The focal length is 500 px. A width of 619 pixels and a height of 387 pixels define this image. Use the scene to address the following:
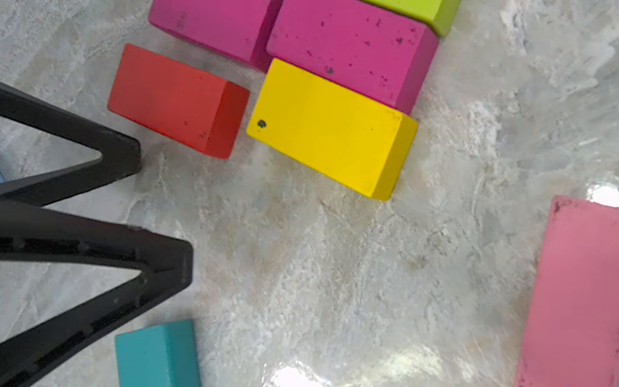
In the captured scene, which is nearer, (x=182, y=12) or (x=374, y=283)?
(x=374, y=283)

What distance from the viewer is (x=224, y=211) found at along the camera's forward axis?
0.742 ft

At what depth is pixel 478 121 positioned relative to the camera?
170 millimetres

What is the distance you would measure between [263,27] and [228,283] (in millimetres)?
99

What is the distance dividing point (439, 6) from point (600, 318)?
0.357ft

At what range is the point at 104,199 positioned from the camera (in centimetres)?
26.4

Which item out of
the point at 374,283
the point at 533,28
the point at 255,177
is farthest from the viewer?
the point at 255,177

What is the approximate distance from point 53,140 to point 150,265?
0.150 metres

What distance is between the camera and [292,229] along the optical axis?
207 millimetres

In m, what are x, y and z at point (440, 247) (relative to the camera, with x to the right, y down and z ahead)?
(0.047, 0.018, 0.172)

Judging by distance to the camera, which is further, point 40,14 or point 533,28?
point 40,14

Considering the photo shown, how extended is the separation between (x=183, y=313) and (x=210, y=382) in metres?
0.031

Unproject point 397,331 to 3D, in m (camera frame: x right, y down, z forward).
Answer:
(0.033, 0.047, 0.177)

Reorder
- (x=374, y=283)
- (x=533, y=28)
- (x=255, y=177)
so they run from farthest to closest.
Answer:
1. (x=255, y=177)
2. (x=374, y=283)
3. (x=533, y=28)

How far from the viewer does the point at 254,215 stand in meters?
0.218

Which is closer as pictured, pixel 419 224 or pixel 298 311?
pixel 419 224

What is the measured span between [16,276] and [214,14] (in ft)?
0.552

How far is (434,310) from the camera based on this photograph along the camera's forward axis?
171mm

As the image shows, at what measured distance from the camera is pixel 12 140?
30.5 centimetres

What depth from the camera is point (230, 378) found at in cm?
21.5

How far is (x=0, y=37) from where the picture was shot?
32.0 cm

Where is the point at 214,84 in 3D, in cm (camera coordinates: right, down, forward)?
(-3.5, -4.1, 21.7)

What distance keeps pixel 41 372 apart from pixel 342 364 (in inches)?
3.60
